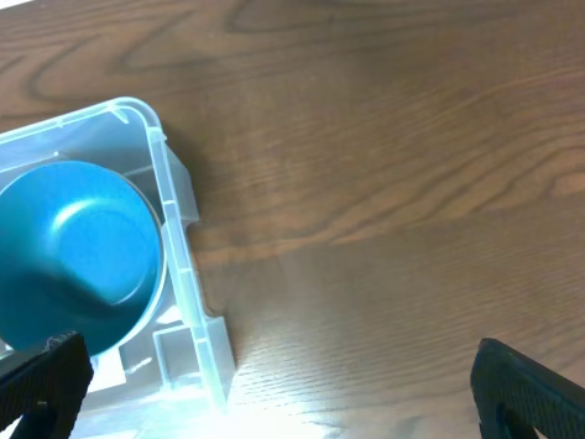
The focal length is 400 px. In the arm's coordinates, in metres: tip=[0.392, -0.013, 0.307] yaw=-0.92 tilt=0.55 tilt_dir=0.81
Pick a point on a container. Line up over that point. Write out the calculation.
Container: at (161, 381)
Where the gripper would land: (305, 290)
Error right in the image ≈ -0.148 m
Error up in the image ≈ -0.094 m
Image right, in the arm's axes = (cos(yaw), sin(yaw)) = (cos(-0.92), sin(-0.92)) = (0.606, -0.796)
Image up, in the arm's axes = (-sin(yaw), cos(yaw)) = (0.796, 0.606)
Move = error right × image right + error up × image up = -0.148 × (0.606, -0.796) + (-0.094) × (0.796, 0.606) = (-0.165, 0.061) m
New position = tip + move = (0.392, -0.013) + (-0.165, 0.061) = (0.227, 0.048) m
Distance to move = √((-0.165)² + 0.061²) = 0.176 m
Lined up before moving (within 0.02 m)? 0.176 ≥ 0.02, so no
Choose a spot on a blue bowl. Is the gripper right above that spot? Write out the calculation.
Blue bowl: at (68, 261)
Where the gripper would land: (305, 290)
Error right in the image ≈ -0.233 m
Error up in the image ≈ 0.028 m
Image right, in the arm's axes = (cos(yaw), sin(yaw)) = (cos(-0.92), sin(-0.92)) = (0.606, -0.796)
Image up, in the arm's axes = (-sin(yaw), cos(yaw)) = (0.796, 0.606)
Move = error right × image right + error up × image up = -0.233 × (0.606, -0.796) + 0.028 × (0.796, 0.606) = (-0.119, 0.202) m
New position = tip + move = (0.392, -0.013) + (-0.119, 0.202) = (0.273, 0.189) m
Distance to move = √((-0.119)² + 0.202²) = 0.234 m
Lined up (within 0.02 m)? 0.234 ≥ 0.02, so no
